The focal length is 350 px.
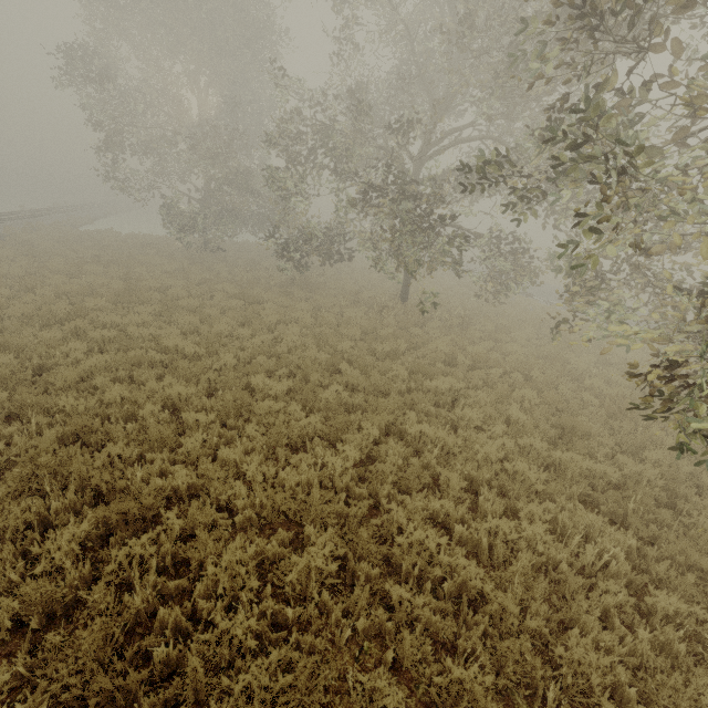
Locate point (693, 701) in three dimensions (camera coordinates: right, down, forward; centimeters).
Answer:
(330, 339, 345)

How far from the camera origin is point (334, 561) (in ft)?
14.7

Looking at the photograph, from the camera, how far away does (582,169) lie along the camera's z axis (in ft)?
17.7

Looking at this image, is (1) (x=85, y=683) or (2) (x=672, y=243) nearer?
(1) (x=85, y=683)

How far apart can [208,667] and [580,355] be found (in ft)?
48.2

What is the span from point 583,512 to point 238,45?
23.9 meters

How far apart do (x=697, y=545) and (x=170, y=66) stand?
96.9 feet

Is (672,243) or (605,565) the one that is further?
(605,565)

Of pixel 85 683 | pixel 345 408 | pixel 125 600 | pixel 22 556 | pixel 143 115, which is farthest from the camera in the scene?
pixel 143 115

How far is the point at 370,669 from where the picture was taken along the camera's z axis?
3641mm

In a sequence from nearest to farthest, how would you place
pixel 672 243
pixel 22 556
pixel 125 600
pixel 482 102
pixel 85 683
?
pixel 85 683 < pixel 125 600 < pixel 22 556 < pixel 672 243 < pixel 482 102

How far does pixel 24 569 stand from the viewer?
3.98 meters

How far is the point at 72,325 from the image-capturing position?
31.4 ft

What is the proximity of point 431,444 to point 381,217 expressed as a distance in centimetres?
826

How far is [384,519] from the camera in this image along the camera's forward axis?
545 centimetres

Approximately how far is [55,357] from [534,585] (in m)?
10.5

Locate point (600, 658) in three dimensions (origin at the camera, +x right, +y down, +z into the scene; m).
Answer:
(2.44, 3.02, 3.51)

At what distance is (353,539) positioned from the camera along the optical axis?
15.2 feet

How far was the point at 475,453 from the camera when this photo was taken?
6680 millimetres

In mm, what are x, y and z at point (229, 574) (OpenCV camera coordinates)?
(-1410, 2501, 4012)

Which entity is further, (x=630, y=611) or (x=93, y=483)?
(x=93, y=483)

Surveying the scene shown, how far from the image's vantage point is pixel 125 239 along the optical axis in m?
26.1
